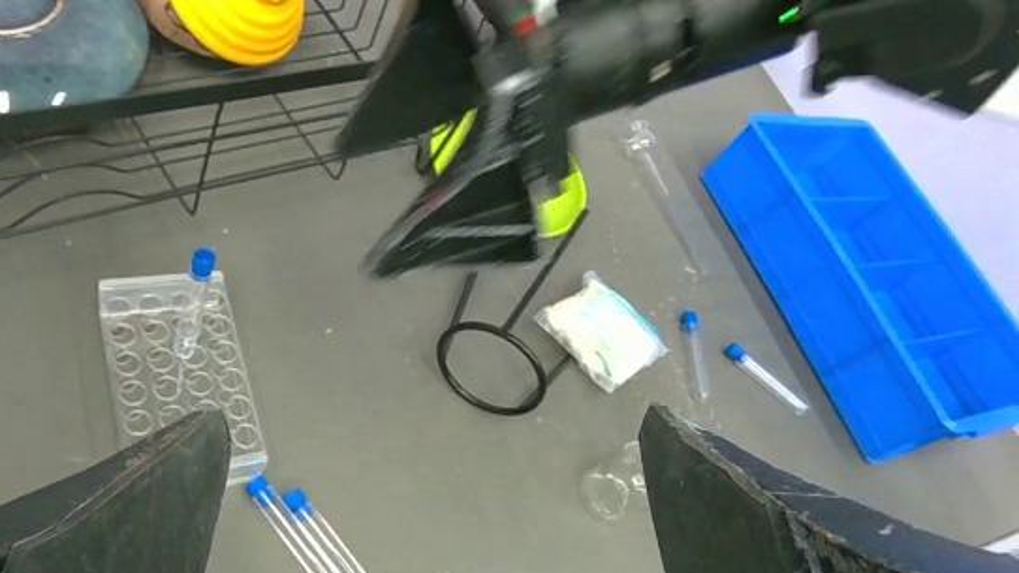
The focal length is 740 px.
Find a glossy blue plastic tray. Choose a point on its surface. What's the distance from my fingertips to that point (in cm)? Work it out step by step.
Where the fingertips would meet: pixel (431, 426), depth ~ 14.9 cm
Glossy blue plastic tray: pixel (937, 339), depth ~ 74.8 cm
Forward = object depth - fingertip depth = 74.8 - 14.9 = 59.9 cm
Right of the fingertips ~ 52.4 cm
Down from the fingertips ~ -1.2 cm
Distance = sqrt(forward**2 + right**2 + down**2) = sqrt(59.9**2 + 52.4**2 + (-1.2)**2) = 79.6 cm
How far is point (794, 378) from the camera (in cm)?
67.6
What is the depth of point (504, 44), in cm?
25.4
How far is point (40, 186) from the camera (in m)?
0.499
